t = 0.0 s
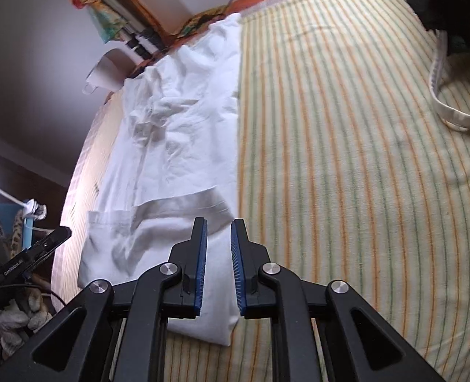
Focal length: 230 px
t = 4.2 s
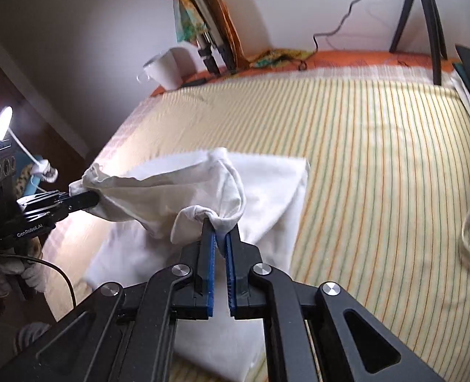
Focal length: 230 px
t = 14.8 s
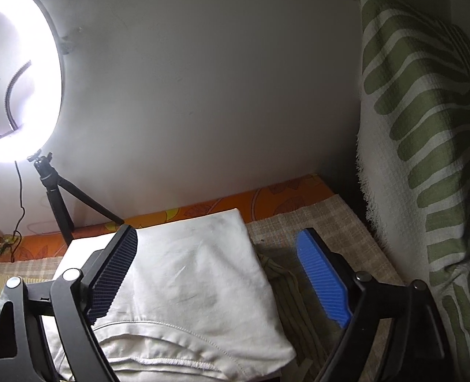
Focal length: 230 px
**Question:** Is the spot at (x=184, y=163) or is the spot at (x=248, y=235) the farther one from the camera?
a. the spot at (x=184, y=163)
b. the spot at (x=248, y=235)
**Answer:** a

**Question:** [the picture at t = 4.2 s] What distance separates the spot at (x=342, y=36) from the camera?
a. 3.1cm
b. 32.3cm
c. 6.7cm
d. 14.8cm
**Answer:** b

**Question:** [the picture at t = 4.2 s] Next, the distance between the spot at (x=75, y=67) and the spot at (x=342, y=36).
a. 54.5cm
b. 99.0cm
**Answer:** b

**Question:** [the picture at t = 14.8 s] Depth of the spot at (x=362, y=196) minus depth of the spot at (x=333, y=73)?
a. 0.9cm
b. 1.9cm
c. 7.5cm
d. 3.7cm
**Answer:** c

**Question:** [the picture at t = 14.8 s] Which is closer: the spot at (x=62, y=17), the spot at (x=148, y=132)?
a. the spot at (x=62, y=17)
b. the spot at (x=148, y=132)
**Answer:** a

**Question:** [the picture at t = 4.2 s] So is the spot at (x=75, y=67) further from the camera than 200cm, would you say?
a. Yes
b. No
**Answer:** b

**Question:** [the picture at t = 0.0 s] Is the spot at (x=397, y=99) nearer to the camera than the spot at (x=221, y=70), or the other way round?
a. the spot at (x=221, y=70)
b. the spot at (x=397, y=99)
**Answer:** b

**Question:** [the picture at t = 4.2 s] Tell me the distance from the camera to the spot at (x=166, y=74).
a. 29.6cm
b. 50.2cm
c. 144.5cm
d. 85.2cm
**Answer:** b

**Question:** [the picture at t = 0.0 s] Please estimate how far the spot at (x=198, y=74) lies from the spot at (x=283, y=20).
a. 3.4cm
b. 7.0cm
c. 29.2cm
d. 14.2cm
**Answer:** d

